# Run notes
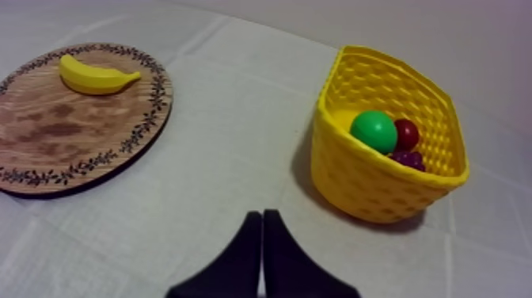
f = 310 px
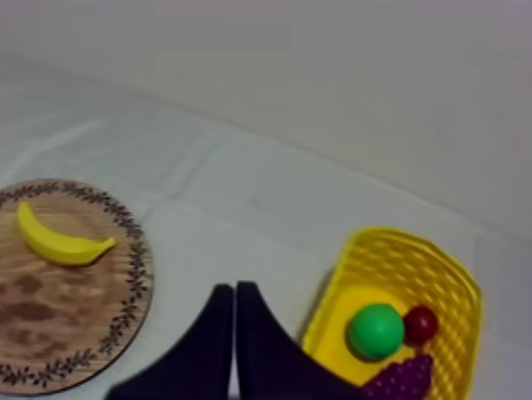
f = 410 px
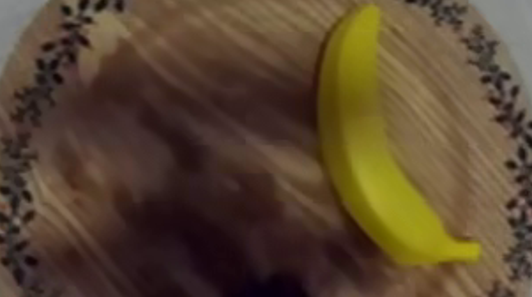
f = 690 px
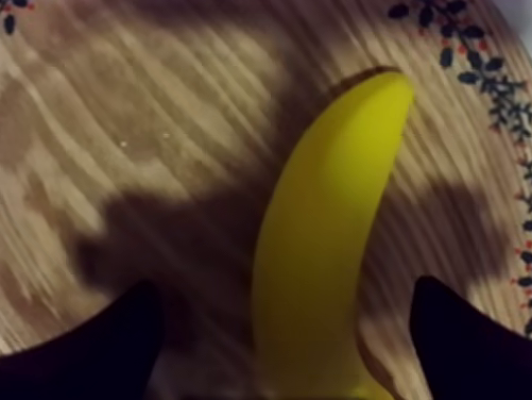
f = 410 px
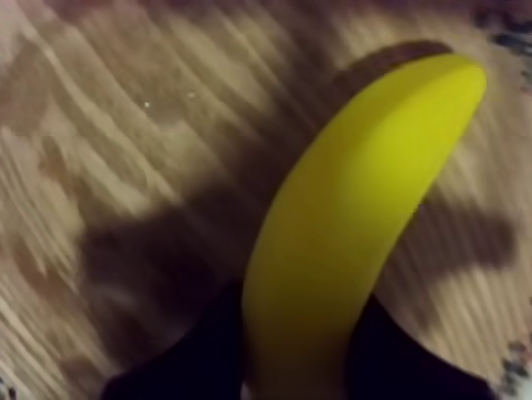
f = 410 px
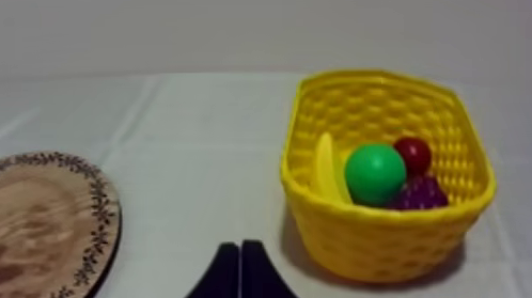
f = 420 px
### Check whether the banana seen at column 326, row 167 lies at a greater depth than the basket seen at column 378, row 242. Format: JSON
{"answer": true}

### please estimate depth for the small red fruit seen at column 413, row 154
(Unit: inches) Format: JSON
{"answer_in": 16.9}

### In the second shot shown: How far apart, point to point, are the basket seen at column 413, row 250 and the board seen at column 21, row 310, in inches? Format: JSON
{"answer_in": 18.0}

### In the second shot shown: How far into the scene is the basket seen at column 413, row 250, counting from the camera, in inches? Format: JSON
{"answer_in": 17.9}

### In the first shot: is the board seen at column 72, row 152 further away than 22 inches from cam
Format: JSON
{"answer": false}

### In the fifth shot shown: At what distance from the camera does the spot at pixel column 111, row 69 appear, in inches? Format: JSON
{"answer_in": 4.8}

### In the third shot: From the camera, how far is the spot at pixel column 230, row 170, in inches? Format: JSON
{"answer_in": 13.9}

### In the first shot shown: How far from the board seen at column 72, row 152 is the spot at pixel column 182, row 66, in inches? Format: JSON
{"answer_in": 8.7}

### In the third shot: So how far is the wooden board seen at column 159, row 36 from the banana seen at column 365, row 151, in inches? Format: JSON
{"answer_in": 4.8}

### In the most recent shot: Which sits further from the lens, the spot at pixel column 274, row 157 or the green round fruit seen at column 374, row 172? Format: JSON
{"answer": "spot at pixel column 274, row 157"}

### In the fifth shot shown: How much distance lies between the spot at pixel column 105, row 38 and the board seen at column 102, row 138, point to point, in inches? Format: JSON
{"answer_in": 1.3}

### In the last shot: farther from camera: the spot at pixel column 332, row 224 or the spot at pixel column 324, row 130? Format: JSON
{"answer": "spot at pixel column 324, row 130"}

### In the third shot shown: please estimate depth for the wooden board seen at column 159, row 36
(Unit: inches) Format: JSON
{"answer_in": 14.1}

